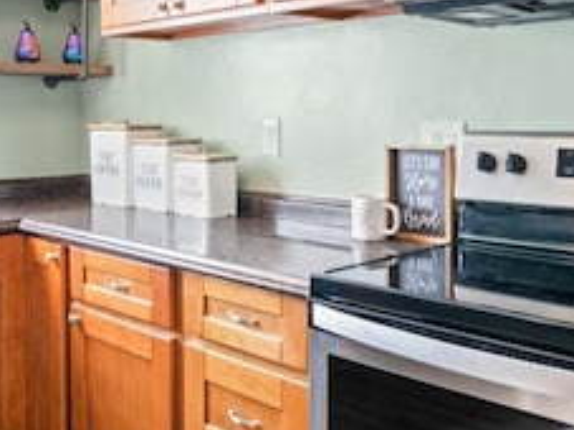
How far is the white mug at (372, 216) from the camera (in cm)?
204.4
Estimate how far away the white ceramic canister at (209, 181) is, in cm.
254.1
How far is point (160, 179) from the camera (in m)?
2.713
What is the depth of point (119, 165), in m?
2.875
